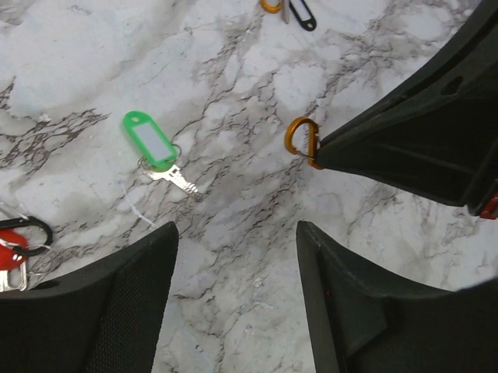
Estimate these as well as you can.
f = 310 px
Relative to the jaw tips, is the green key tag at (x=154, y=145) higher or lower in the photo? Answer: The green key tag at (x=154, y=145) is higher in the photo.
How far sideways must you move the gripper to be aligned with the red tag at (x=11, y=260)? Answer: 12.6cm left, more or less.
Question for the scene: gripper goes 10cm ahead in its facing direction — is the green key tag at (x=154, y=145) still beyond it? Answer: no
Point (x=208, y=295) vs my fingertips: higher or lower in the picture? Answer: Point (x=208, y=295) is lower in the picture.
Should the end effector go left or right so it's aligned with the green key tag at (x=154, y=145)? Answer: Going by the photo, left.
